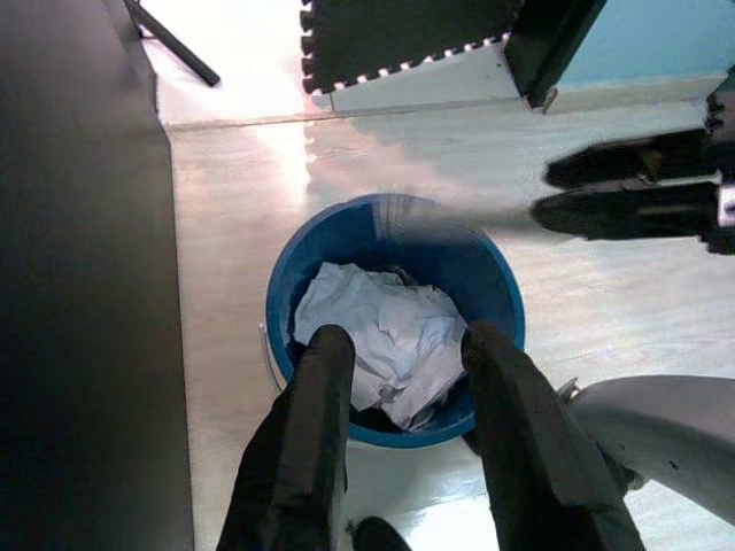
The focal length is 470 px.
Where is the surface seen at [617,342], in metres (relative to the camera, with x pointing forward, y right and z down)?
(0.819, 0.432, 0.120)

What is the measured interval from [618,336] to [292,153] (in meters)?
0.679

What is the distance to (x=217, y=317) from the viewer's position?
2.435ft

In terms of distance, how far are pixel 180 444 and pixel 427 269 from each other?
1.370 ft

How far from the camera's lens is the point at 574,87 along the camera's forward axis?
36.76 inches

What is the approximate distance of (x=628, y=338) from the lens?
0.824 m

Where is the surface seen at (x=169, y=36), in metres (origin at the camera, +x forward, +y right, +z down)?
(0.884, -0.382, -0.452)

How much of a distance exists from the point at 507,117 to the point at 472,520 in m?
0.754

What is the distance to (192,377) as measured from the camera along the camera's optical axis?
0.700 metres

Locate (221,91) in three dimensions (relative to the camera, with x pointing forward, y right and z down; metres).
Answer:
(0.931, -0.299, -0.365)

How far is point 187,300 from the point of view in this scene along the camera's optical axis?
2.449 feet

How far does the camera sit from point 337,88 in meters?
0.946

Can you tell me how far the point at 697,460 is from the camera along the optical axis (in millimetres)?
305

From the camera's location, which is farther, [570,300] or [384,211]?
[570,300]

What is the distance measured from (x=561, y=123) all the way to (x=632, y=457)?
77.3cm

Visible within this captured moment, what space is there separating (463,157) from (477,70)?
23.9 cm

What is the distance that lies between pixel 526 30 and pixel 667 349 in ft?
2.215

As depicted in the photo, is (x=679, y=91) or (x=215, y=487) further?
(x=679, y=91)

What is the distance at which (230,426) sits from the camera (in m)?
0.678

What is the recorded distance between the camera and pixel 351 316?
0.620m

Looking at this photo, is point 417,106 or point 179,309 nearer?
point 179,309
